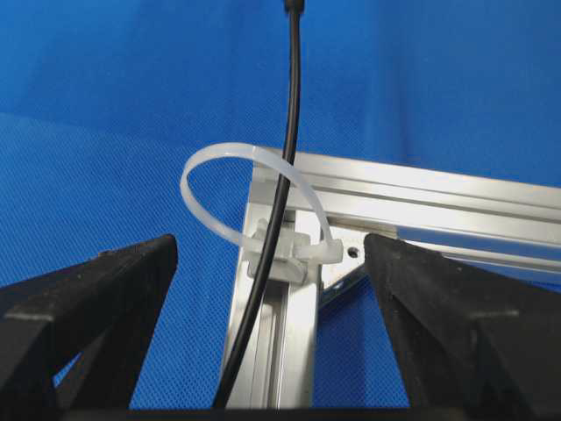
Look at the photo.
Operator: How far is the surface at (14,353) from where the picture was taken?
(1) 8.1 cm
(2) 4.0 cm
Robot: 1
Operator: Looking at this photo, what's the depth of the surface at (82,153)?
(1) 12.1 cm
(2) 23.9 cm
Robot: 2
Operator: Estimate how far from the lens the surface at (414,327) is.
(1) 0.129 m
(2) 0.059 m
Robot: 1
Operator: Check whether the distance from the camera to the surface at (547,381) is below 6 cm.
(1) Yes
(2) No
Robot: 2
